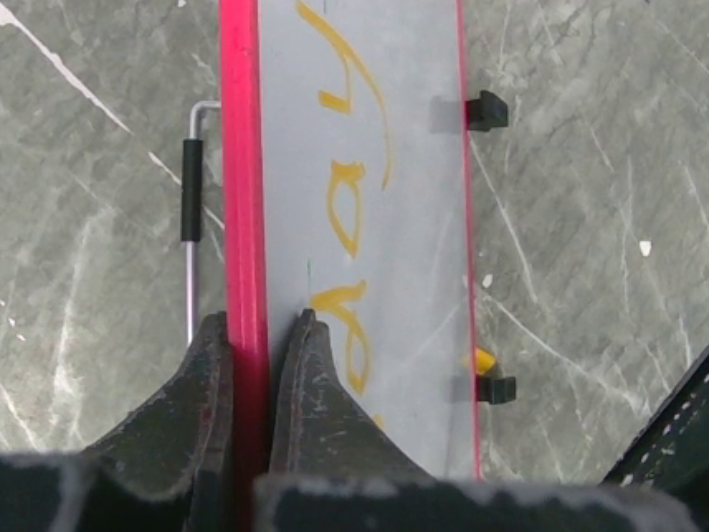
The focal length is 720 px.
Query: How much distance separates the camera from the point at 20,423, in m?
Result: 0.338 metres.
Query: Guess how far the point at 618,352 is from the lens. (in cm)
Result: 43.7 centimetres.
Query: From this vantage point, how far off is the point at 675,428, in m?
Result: 0.445 metres.
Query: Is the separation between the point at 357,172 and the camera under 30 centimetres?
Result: Yes.
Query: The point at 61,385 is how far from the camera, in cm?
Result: 34.5 centimetres.
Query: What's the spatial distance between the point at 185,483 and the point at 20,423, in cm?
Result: 31.4 centimetres.
